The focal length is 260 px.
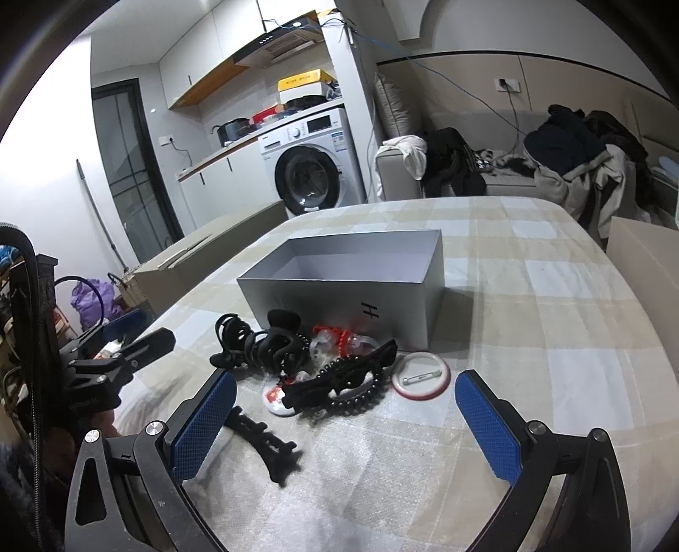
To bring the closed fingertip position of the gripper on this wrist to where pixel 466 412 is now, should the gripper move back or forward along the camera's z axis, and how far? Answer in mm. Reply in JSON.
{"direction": "back", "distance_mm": 37}

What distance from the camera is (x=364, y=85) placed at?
42.36 inches

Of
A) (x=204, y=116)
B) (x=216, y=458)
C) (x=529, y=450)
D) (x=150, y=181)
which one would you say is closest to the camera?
(x=529, y=450)

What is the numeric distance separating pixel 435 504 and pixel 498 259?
0.28m

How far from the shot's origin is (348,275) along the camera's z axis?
0.31 metres

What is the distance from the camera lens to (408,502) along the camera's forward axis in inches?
4.15

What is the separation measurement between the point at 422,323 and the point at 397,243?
10.6 centimetres

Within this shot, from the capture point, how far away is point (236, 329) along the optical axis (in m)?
0.22

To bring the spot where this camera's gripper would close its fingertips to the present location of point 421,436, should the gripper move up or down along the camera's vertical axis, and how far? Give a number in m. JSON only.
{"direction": "down", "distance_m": 0.050}

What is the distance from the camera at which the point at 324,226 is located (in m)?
0.56

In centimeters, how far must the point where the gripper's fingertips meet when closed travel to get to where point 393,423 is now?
5.9

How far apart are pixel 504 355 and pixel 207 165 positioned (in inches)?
92.50

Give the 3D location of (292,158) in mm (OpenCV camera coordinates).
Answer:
(-329, -814, 1390)

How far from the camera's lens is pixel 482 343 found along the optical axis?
18.6 cm

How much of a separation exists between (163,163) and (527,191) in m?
2.79

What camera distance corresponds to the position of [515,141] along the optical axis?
1.05m

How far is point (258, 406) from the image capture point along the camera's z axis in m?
0.19

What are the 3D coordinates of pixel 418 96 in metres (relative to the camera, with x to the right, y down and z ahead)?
(0.487, -1.354, 1.357)

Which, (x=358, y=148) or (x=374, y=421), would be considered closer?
(x=374, y=421)

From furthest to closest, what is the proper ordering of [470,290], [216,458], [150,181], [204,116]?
[204,116] → [150,181] → [470,290] → [216,458]

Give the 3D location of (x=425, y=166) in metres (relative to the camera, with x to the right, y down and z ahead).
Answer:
(0.349, -0.571, 1.031)

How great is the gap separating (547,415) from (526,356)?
0.178 feet

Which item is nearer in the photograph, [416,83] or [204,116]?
[416,83]

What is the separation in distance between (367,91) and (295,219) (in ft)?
3.34

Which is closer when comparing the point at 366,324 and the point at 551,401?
the point at 551,401

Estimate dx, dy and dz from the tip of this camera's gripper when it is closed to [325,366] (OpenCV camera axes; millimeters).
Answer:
(-19, 22, 80)

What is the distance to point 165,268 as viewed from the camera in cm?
49.0
